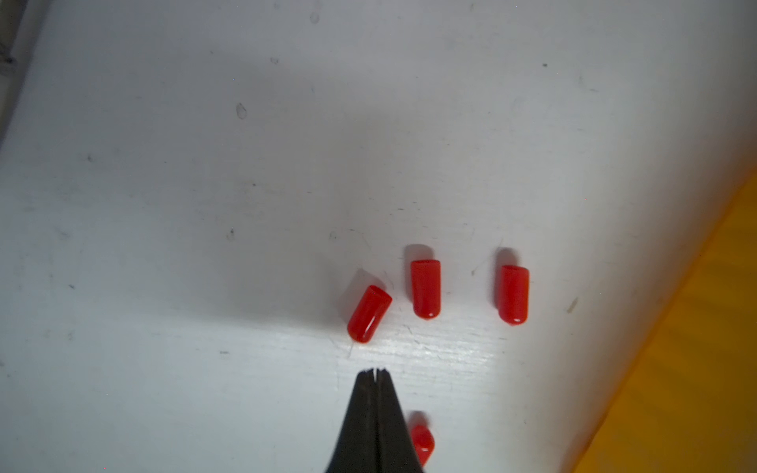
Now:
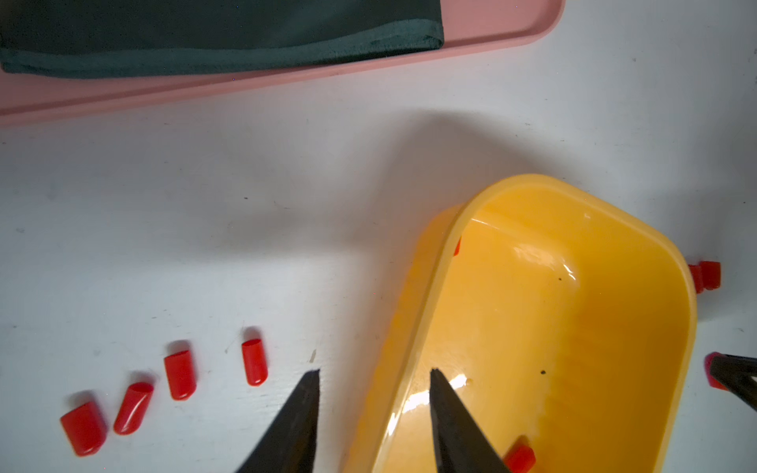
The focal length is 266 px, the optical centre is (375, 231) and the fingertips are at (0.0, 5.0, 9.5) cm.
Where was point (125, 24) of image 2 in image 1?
out of view
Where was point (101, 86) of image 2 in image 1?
out of view
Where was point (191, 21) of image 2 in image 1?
out of view
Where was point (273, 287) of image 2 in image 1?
[547, 202]
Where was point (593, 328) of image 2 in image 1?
out of view
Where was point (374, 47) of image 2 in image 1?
out of view
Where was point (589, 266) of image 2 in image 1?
out of view
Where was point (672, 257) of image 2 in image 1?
out of view
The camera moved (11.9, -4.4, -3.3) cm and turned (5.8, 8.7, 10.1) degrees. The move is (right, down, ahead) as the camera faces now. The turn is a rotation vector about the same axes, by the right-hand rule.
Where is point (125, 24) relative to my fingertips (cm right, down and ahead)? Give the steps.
Match in image 1: out of view, so can't triangulate
Depth by eye ≈ 13.6 cm
Right of the camera ≈ -12.9 cm
Down from the camera ≈ -10.0 cm
Offset = (right, down, depth) − fingertips = (-12.9, -10.0, 13.6) − (0.0, 5.0, 9.5) = (-12.9, -15.0, 4.1) cm
Between the fingers? no
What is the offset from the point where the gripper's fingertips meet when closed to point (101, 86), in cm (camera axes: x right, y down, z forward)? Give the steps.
Match in image 1: out of view, so can't triangulate
Depth by eye ≈ 13.8 cm
Right of the camera ≈ -14.3 cm
Down from the camera ≈ -7.1 cm
Offset = (right, down, depth) − fingertips = (-14.3, -7.1, 13.8) − (0.0, 5.0, 9.5) = (-14.3, -12.1, 4.3) cm
Between the fingers? no
